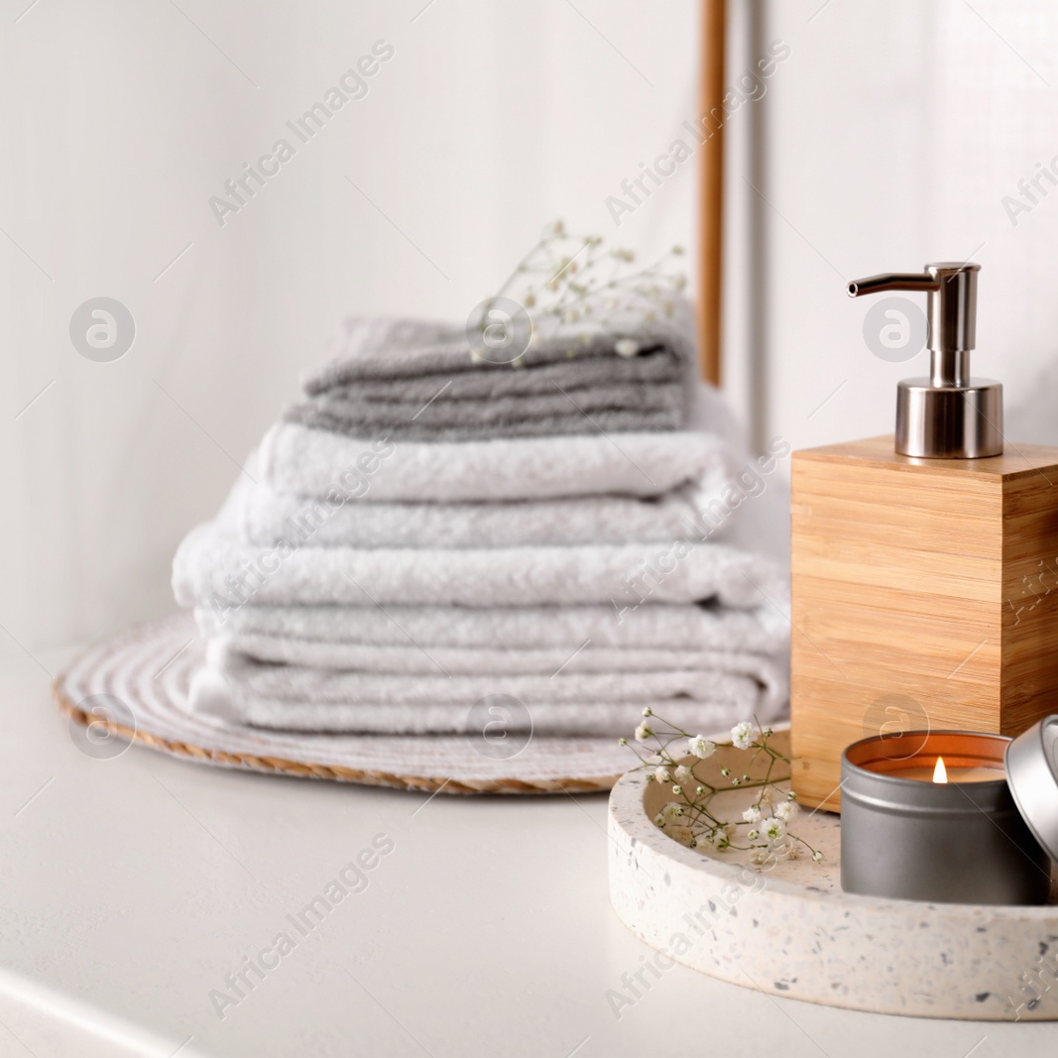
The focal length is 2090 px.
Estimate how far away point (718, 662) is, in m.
0.841
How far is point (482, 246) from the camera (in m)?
1.165
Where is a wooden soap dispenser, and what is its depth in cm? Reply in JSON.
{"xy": [935, 562], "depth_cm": 71.3}
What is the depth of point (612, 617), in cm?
84.5
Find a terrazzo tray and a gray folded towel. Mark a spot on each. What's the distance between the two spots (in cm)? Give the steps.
Terrazzo tray: at (978, 938), depth ≈ 60.6 cm
Gray folded towel: at (499, 396), depth ≈ 86.6 cm
Difference in the image plane ≈ 23.9 cm
Depth difference = 86.6 − 60.6 = 26.0 cm
Straight-line distance = √(difference in the image plane² + depth difference²) = √(23.9² + 26.0²) = 35.3 cm
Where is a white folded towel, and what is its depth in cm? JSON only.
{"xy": [467, 574], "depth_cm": 83.6}
